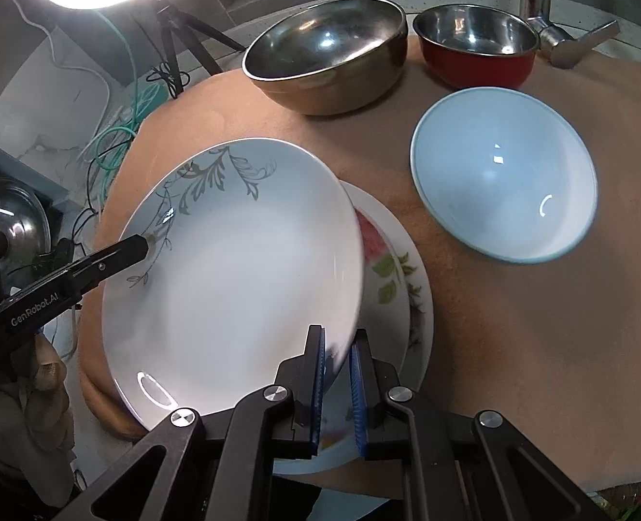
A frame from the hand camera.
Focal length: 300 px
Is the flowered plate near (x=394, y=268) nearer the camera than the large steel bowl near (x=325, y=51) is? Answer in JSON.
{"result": true}
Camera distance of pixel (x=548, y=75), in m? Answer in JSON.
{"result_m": 0.181}
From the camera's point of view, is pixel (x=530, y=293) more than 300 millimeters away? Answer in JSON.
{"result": false}
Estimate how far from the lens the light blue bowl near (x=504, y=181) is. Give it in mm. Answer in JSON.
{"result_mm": 158}
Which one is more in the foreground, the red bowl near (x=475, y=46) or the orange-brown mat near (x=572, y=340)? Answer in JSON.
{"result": "orange-brown mat"}
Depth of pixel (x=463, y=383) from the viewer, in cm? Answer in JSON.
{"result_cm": 15.2}
